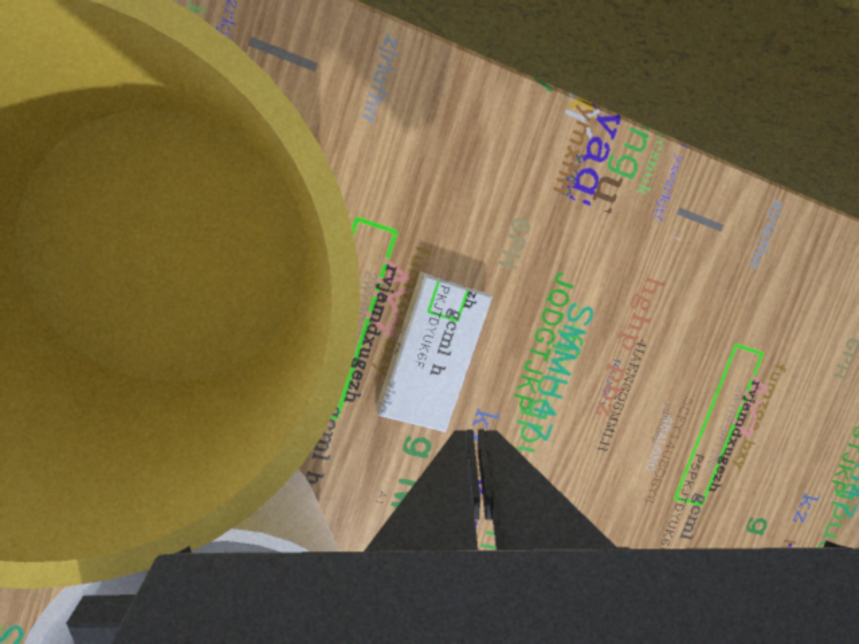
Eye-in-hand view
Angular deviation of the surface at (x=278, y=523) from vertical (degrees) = 9
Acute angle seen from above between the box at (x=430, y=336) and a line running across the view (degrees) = 71
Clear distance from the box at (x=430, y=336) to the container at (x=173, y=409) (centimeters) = 3.2
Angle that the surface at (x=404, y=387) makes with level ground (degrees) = 0
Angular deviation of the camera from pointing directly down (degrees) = 17
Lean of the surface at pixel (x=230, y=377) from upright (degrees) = 3
